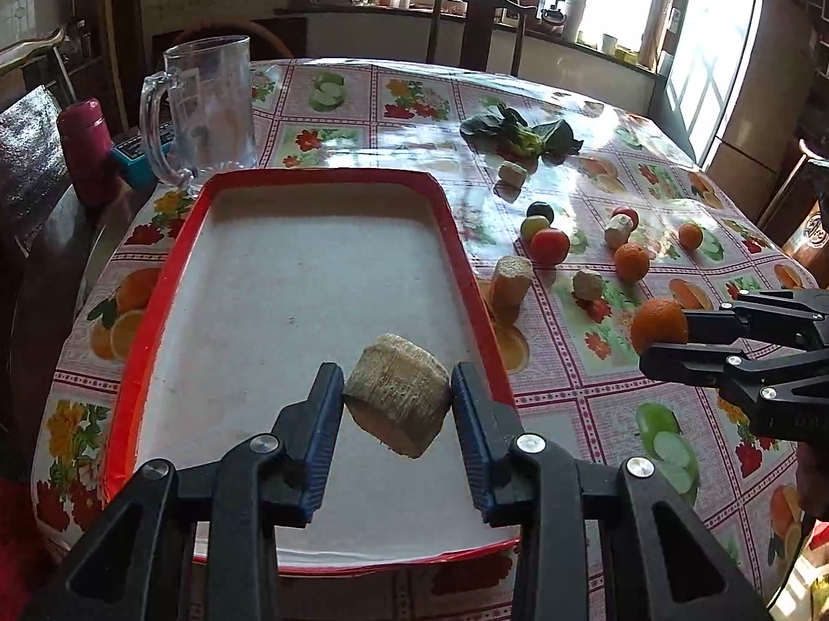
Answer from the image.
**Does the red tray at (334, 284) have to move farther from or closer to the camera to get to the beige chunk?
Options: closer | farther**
closer

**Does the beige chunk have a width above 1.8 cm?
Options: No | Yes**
Yes

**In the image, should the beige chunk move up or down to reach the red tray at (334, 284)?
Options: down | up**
up

